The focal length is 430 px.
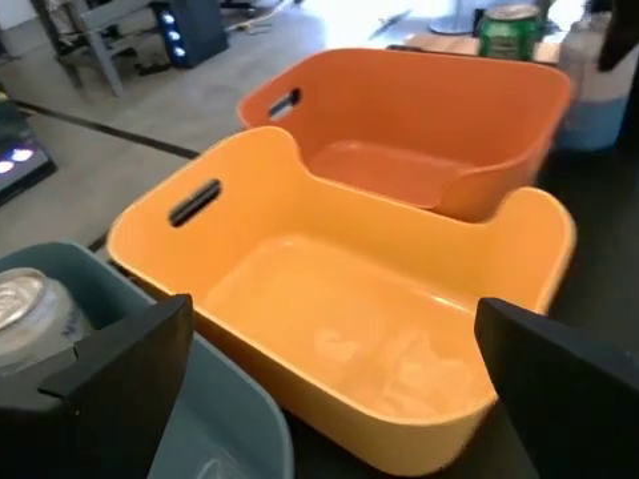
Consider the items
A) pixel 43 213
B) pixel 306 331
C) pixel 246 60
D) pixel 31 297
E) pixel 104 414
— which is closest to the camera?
pixel 104 414

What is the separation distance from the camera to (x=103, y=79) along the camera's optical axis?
3167mm

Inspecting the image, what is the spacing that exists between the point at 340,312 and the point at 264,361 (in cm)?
15.2

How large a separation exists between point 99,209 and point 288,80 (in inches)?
69.00

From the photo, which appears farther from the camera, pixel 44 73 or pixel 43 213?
pixel 44 73

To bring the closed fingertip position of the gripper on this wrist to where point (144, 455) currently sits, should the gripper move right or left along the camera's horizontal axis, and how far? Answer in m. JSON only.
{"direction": "left", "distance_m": 0.037}

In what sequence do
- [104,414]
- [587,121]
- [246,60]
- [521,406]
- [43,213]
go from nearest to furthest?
[104,414] < [521,406] < [587,121] < [43,213] < [246,60]

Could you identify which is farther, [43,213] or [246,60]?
[246,60]

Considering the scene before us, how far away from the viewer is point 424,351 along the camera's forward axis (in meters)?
0.33

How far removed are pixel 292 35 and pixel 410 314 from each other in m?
3.36

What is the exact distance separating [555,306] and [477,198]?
0.389 ft

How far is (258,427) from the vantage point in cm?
22.2

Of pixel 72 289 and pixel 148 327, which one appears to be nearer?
pixel 148 327

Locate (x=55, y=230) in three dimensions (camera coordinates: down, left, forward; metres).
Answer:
(-0.038, 1.176, 1.846)

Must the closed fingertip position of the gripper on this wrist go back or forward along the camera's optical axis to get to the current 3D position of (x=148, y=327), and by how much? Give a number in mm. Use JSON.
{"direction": "back", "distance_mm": 28}

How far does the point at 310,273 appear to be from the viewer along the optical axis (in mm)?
405

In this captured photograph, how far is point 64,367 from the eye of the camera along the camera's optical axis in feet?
0.21

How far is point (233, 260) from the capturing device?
1.328 feet

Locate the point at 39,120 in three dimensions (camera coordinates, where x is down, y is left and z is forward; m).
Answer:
(-0.802, 1.885, 2.782)

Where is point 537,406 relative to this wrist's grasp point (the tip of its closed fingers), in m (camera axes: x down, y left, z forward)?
(0.013, -0.039, -0.024)

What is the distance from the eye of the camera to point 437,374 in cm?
31.8

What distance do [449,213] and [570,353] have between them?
0.843 feet

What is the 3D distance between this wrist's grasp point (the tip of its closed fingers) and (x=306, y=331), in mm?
257

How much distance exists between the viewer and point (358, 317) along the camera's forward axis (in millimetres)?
363

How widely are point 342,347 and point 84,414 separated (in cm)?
29.5

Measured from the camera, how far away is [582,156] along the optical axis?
1.603ft

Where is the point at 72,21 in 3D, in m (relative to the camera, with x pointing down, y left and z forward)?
(-1.388, 1.575, 2.649)
